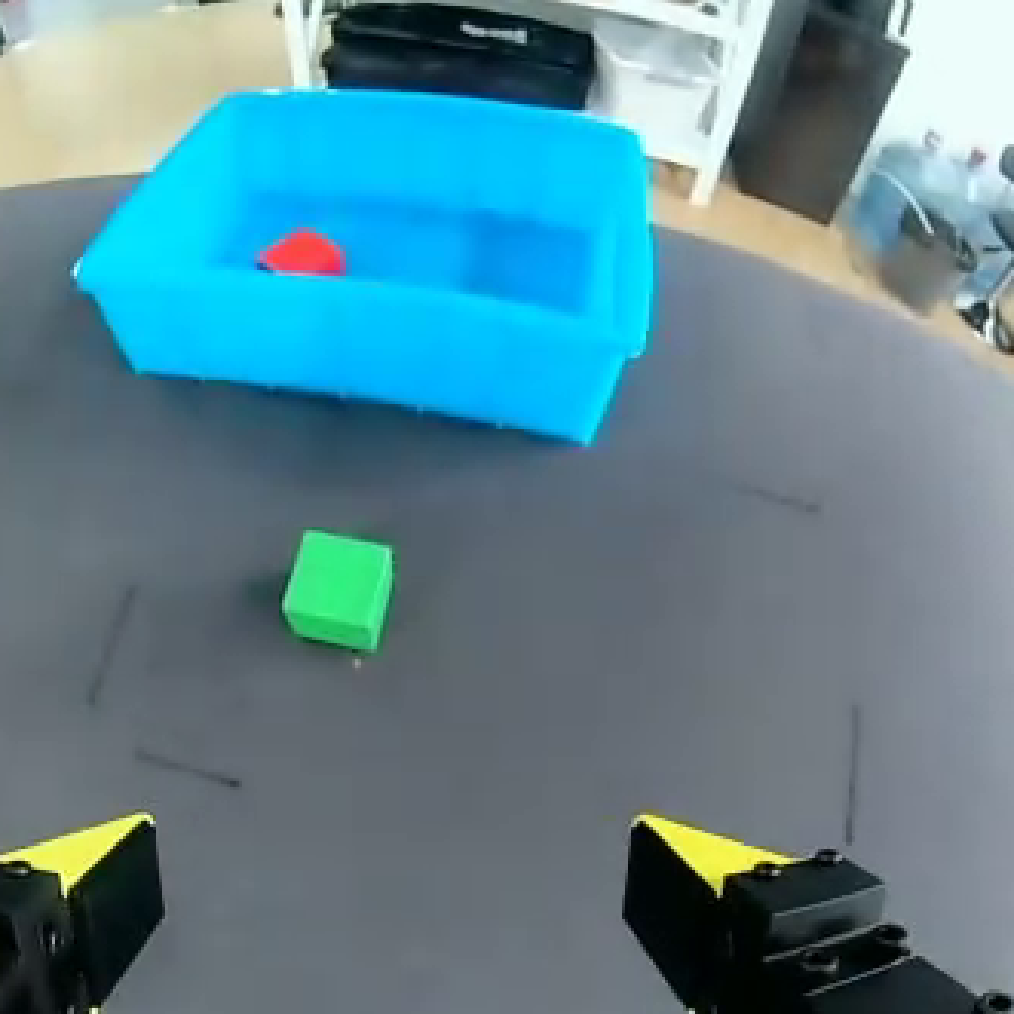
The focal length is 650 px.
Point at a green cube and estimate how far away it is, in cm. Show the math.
Location: (335, 589)
Edges: (325, 644), (350, 536)
Span in pixels = √((350 − 325)² + (644 − 536)²) = 111 px
Real span ≈ 3.8 cm
Distance = focal length × real span / span in pixels = 650 × 3.8 / 111 = 22.3 cm
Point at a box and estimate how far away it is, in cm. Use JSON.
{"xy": [363, 350], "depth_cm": 23.7}
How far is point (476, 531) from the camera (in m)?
0.25
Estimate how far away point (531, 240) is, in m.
0.31
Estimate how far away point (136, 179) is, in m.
0.35
